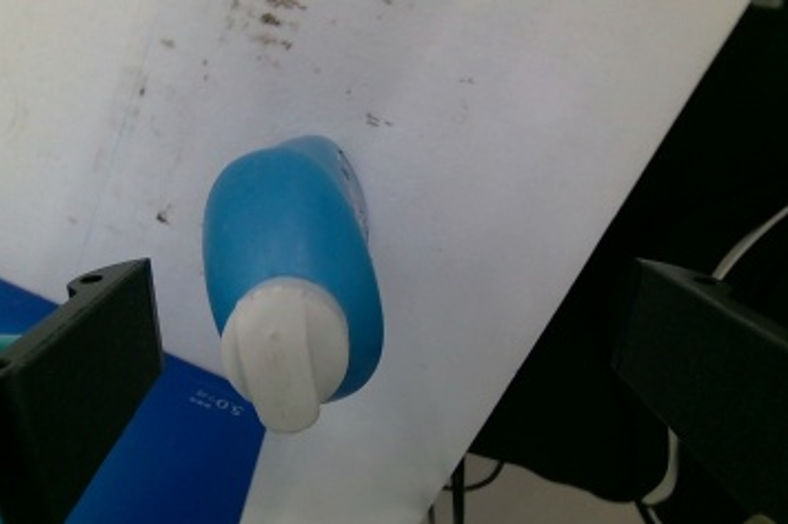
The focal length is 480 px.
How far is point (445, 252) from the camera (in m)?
0.311
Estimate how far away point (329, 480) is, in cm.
35.9
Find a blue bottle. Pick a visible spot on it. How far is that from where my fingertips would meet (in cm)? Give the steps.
Where the fingertips would meet: pixel (385, 298), depth ≈ 11.4 cm
Blue bottle: pixel (294, 294), depth ≈ 12.5 cm
Ahead = object depth − fingertip depth = 12.5 − 11.4 = 1.1 cm
Right of the fingertips ≈ -2.3 cm
Down from the fingertips ≈ 0.0 cm
Distance = √(ahead² + right² + down²) = √(1.1² + (-2.3)² + 0.0²) = 2.5 cm
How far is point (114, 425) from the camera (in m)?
0.084
